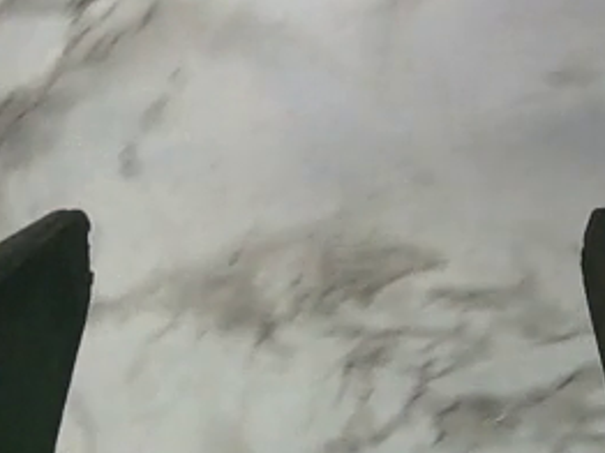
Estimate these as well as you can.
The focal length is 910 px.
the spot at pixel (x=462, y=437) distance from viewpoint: 29.0 cm.
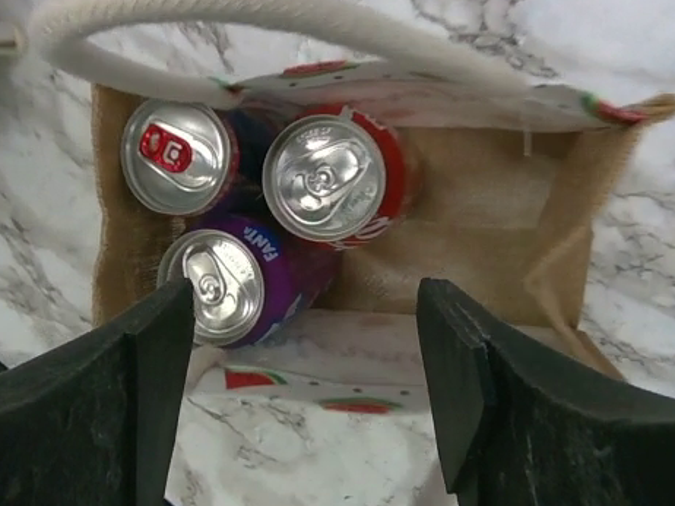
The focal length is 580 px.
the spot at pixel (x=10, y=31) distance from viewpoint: 38.7 cm.
